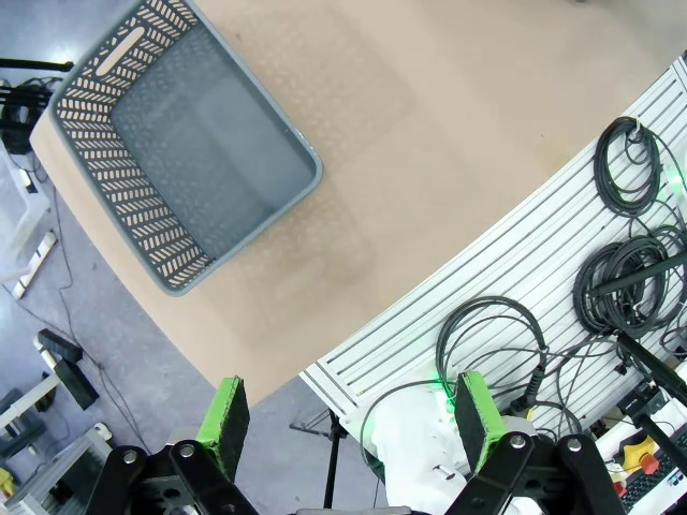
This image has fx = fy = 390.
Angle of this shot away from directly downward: 14°
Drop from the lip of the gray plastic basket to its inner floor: 11.5 cm
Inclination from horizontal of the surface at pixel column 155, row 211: 87°
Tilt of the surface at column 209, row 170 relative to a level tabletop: 0°
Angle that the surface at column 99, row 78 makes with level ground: 87°
